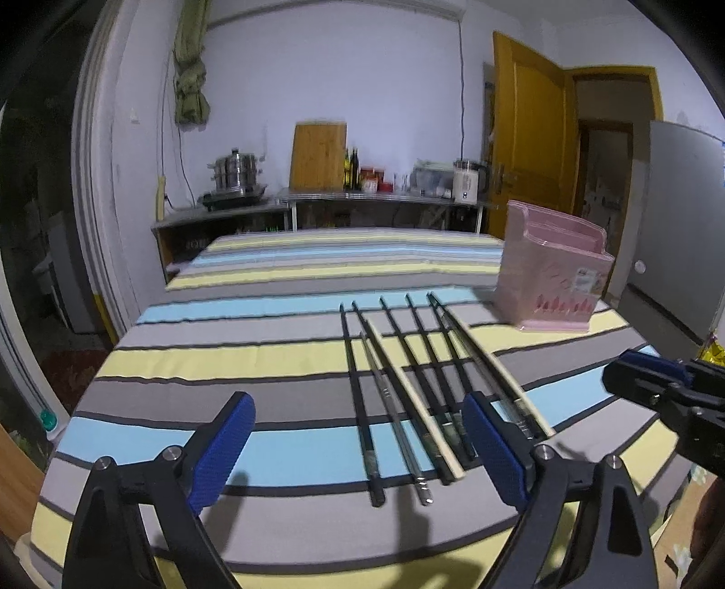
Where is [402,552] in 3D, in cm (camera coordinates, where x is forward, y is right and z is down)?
(10.7, 2.3, 12.5)

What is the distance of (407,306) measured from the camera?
338 mm

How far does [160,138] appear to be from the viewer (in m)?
0.959

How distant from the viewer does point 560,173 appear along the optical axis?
4.576 ft

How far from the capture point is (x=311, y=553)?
0.344ft

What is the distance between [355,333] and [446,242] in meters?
0.443

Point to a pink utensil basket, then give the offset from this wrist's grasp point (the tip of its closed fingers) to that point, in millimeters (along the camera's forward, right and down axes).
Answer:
(549,281), offset (136, 221, -76)

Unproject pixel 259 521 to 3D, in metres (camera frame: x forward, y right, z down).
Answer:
(0.118, -0.056, 0.116)

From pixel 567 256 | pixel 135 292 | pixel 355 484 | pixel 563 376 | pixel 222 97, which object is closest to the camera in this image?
pixel 355 484

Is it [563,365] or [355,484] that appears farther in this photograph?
[563,365]

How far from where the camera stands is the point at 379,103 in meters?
1.377

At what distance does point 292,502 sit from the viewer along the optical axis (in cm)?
13.2

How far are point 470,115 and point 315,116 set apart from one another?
106.8cm

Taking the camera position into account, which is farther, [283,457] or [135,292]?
[135,292]

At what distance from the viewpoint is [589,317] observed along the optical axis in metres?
0.289

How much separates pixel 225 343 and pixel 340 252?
315mm

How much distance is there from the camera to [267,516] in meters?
0.122

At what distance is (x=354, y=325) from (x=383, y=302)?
0.060 metres
